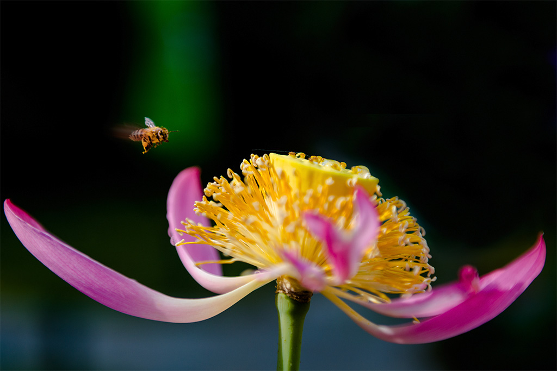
Input: Along its longest axis, how long is the flower center located at x=284, y=230?
A. 0.058 metres
B. 0.112 metres
Output: A
Input: How far is the yellow seed pod located at x=323, y=174 from me, looking through this camera?
A. 0.146 metres
B. 0.074 metres
Output: A
Input: Distance of the yellow seed pod located at x=323, y=174 relative to the curved pink petal located at x=113, y=280?
A. 0.056 metres
B. 0.020 metres
C. 0.033 metres
Output: A
Input: Let me know the length of the lotus flower located at x=296, y=251.
A. 0.131 metres
B. 0.085 metres
Output: A
Input: Measure the yellow seed pod located at x=323, y=174 for me, longest side.
A. 0.013 metres
B. 0.112 metres
C. 0.026 metres
D. 0.054 metres
Output: C
